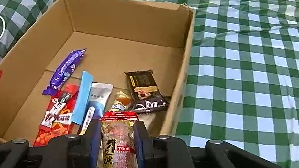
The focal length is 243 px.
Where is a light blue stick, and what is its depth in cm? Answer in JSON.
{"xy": [83, 98], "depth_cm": 41.2}
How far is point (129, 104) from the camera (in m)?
0.387
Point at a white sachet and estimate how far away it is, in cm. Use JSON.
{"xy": [99, 95], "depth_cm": 42.1}
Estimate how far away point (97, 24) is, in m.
0.528
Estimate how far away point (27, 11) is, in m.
0.521
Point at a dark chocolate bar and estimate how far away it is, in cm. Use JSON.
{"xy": [146, 92], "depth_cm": 37.3}
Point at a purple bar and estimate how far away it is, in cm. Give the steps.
Location: (65, 71)
Edges: (46, 94), (81, 49)
Size in the image = √((81 − 46)² + (94 − 49)²) = 57 px
Physical size ≈ 11.0 cm
Distance from the camera = focal length × physical size ÷ size in the image = 243 × 11.0 ÷ 57 = 46.9 cm
